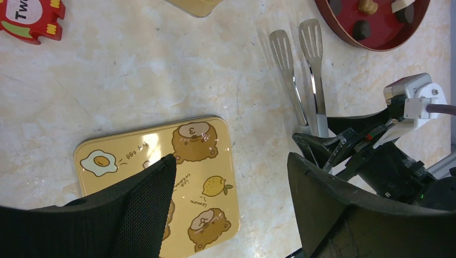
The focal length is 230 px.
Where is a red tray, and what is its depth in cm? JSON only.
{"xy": [391, 32], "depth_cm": 44.1}
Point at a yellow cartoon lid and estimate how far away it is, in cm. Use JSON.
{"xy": [114, 156], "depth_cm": 26.0}
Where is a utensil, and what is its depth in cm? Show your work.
Position in the image: (280, 47)
Opposite edges: (276, 31), (300, 124)
Apparent size = √((300 - 276)² + (124 - 31)²) = 96 px
Actual size ≈ 15.0 cm
Depth = focal length · actual size / apparent size = 230 · 15.0 / 96 = 35.9 cm
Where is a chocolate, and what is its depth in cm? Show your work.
Position in the image: (361, 29)
Opposite edges: (361, 20), (361, 40)
Apparent size = 40 - 20 = 20 px
Actual size ≈ 3.3 cm
Depth = focal length · actual size / apparent size = 230 · 3.3 / 20 = 38.0 cm
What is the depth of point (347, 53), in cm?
40.5
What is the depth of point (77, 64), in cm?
24.5
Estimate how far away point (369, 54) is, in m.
0.430
